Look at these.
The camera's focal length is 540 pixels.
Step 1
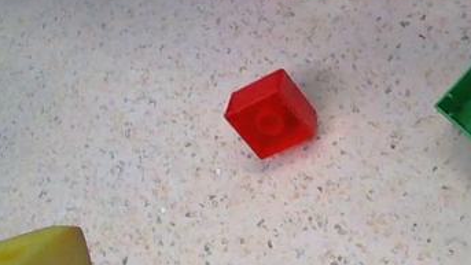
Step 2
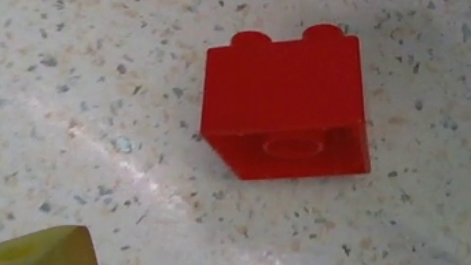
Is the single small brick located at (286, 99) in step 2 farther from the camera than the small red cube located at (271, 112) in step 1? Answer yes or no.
No.
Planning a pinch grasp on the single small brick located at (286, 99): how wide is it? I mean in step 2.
Around 0.031 meters.
